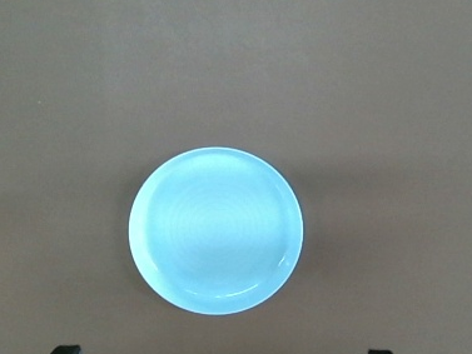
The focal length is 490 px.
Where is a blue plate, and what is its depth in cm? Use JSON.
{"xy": [214, 217], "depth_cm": 53.1}
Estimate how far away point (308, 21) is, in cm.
50.3
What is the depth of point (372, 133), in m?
0.528
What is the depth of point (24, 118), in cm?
50.2
